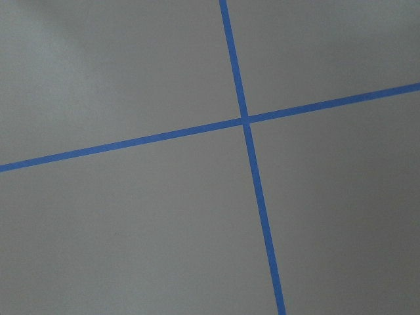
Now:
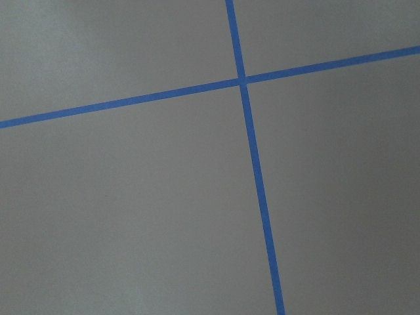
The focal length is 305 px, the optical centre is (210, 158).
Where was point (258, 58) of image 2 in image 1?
[261, 98]
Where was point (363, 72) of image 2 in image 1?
[363, 110]
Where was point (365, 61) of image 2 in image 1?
[364, 99]
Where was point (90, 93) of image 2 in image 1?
[100, 134]
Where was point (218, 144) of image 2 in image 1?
[223, 182]
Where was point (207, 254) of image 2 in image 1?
[215, 291]
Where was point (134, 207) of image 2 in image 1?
[143, 244]
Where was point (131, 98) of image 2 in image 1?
[139, 139]
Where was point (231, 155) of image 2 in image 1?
[237, 192]
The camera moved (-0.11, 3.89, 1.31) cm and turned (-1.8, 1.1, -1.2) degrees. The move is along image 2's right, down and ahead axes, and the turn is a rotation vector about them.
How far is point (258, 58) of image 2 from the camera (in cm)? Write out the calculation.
Match in image 1: (261, 98)
Lens distortion: small
With the camera's turn undone = (261, 98) rotated by (1.8, -1.1, 1.2) degrees = (257, 89)
Parallax in y = 89 - 58 = 31 px
Pixels from centre = 89 - 158 = -69 px
Depth = (focal length * move down - pixels from centre * move ahead) / parallax = (305 * 3.89 - (-69) * 1.31) / 31 = (1186.45 - (-90.39)) / 31 = 1276.84 / 31 = 41.2 cm
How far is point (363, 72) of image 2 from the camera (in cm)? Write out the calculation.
Match in image 1: (363, 110)
Lens distortion: small
With the camera's turn undone = (363, 110) rotated by (1.8, -1.1, 1.2) degrees = (358, 104)
Parallax in y = 104 - 72 = 32 px
Pixels from centre = 104 - 158 = -54 px
Depth = (focal length * move down - pixels from centre * move ahead) / parallax = (305 * 3.89 - (-54) * 1.31) / 32 = (1186.45 - (-70.74)) / 32 = 1257.19 / 32 = 39.3 cm
